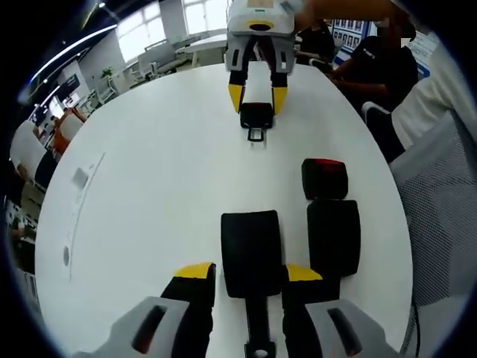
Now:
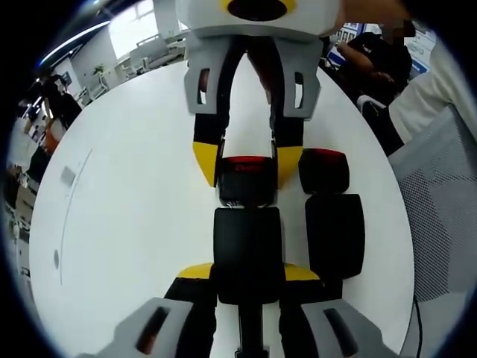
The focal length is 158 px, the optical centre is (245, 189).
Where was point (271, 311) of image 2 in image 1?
[274, 305]
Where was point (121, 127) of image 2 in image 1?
[133, 131]
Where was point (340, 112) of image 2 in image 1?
[344, 120]
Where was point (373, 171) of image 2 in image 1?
[373, 178]
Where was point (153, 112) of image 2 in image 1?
[165, 119]
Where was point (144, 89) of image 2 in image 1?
[154, 94]
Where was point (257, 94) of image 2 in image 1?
hidden
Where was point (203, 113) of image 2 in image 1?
moved
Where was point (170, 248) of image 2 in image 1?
[183, 246]
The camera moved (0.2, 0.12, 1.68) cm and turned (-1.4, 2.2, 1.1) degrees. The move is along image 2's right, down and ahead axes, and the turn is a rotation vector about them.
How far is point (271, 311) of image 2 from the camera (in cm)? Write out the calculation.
Same point in image 1: (274, 305)
Lens distortion: too large to triangulate
Depth ≈ 10.3 cm
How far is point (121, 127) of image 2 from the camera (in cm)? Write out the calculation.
Same point in image 1: (133, 131)
Lens distortion: too large to triangulate
Depth ≈ 22.7 cm
